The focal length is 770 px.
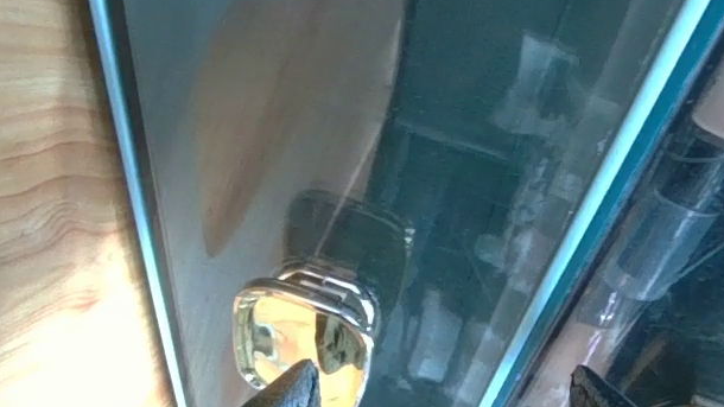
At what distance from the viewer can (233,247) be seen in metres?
0.158

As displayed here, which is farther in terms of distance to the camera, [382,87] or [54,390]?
[54,390]

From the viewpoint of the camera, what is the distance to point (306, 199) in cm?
14.1

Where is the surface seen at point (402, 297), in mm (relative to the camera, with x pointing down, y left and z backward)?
(19, -8, -151)

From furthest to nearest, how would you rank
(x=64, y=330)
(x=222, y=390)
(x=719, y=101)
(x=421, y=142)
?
(x=222, y=390) > (x=64, y=330) > (x=421, y=142) > (x=719, y=101)

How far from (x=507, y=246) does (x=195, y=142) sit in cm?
5.8

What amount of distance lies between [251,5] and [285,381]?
0.061 metres

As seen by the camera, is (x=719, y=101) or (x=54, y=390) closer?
(x=719, y=101)

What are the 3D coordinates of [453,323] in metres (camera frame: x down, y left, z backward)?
(0.024, -0.019, -0.151)

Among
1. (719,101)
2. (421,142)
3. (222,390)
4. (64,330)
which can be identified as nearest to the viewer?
(719,101)

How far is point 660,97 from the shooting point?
105 mm

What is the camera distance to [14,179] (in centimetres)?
12.4

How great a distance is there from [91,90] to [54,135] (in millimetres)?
11

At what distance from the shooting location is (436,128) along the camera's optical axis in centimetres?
12.1

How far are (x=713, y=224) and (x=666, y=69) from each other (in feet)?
0.095

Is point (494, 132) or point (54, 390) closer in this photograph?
point (494, 132)

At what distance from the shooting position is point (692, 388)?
141 mm

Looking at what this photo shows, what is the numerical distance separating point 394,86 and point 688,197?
4.8 centimetres

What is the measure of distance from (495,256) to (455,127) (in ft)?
0.091

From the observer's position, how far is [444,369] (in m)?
0.162

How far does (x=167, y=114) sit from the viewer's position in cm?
13.7

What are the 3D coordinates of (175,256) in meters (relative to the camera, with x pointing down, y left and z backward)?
(0.012, 0.039, -0.167)

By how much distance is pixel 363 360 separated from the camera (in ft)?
0.489
